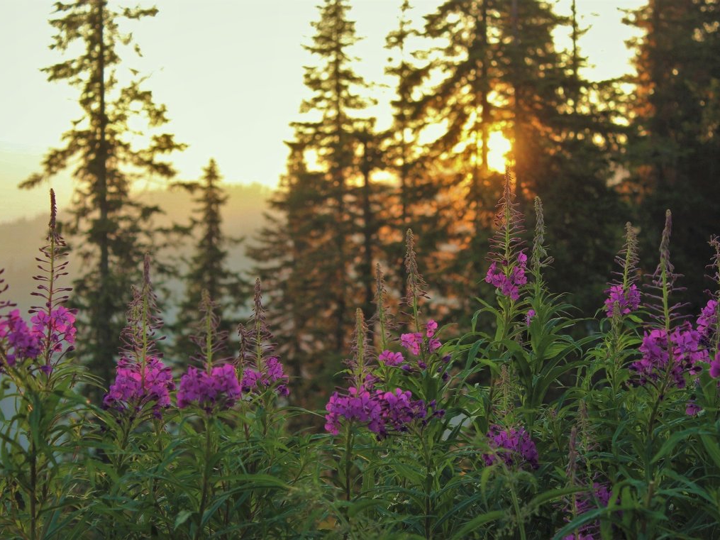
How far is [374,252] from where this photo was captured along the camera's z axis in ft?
109

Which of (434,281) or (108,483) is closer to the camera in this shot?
(108,483)

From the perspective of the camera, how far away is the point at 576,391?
4915 mm

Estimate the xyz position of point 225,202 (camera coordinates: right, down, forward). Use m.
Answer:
(-6.90, -3.47, 39.05)

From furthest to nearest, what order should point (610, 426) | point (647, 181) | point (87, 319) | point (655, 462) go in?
point (647, 181) > point (87, 319) > point (610, 426) > point (655, 462)

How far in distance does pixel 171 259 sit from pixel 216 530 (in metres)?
24.5

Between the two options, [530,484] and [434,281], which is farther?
[434,281]

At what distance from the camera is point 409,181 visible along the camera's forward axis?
1303 inches

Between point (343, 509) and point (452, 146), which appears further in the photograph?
point (452, 146)

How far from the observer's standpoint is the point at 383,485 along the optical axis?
15.8 feet

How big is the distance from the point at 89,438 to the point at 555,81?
2393cm

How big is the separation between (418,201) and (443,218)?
51.6 inches

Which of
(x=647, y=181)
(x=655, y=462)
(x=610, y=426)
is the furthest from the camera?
(x=647, y=181)

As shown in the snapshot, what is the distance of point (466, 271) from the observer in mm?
24980

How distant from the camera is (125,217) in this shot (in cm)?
2611

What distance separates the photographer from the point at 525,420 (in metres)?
4.79

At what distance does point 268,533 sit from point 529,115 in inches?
965

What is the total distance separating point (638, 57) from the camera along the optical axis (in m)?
37.8

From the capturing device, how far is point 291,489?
3.93m

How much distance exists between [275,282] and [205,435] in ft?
117

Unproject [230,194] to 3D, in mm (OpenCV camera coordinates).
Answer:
(-6802, -3999, 39954)

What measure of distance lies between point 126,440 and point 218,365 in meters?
0.76

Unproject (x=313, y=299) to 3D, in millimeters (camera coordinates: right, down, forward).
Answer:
(-2048, 1271, 33197)
